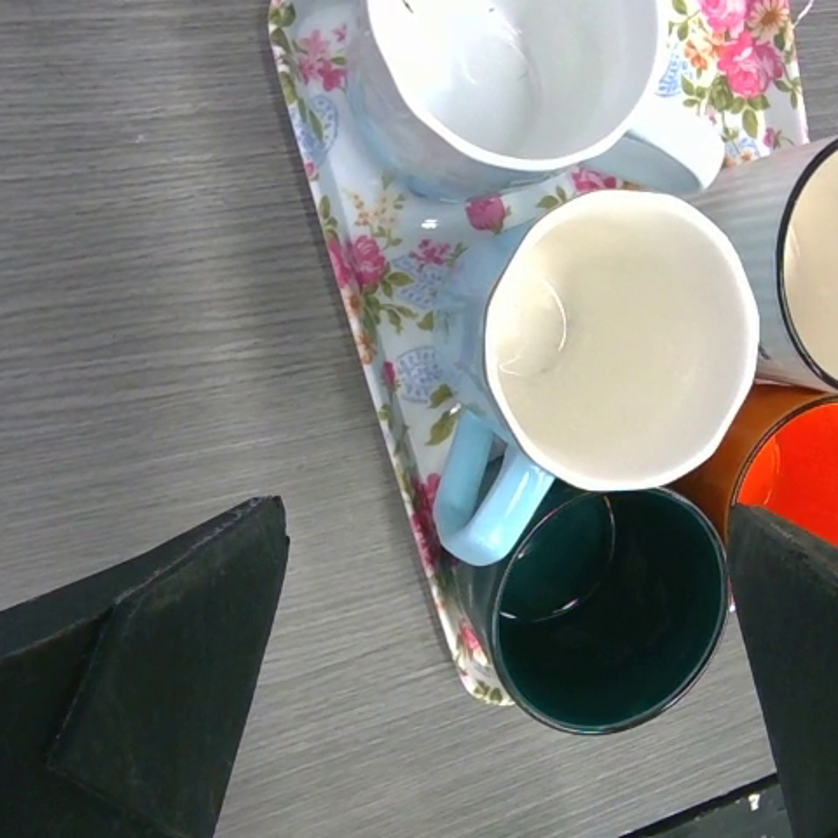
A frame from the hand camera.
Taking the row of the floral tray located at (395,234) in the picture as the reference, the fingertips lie below it.
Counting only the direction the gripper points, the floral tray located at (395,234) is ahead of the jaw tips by 16 cm.
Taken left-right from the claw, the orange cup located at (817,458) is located 13 cm right.
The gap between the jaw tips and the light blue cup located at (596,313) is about 14 cm.
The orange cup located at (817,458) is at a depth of 31 cm.
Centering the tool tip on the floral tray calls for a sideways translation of 4 cm left.
